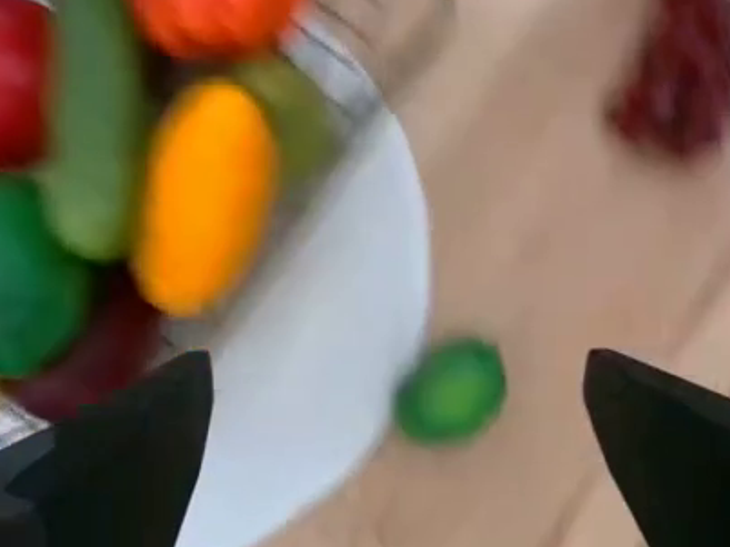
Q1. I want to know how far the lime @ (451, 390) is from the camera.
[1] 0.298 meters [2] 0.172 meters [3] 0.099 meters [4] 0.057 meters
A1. 1

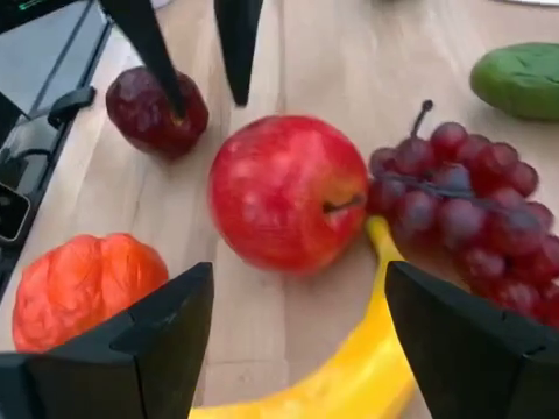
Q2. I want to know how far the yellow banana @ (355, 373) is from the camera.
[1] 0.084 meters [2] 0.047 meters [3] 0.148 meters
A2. 3

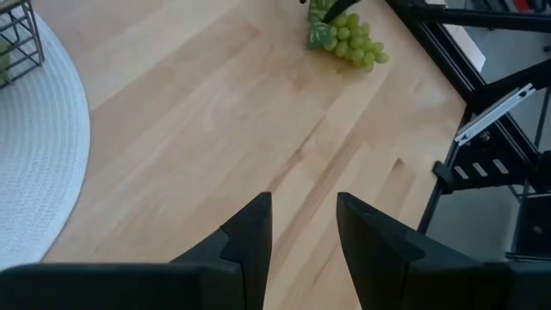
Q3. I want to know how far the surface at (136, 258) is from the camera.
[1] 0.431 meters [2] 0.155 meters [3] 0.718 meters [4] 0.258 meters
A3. 4

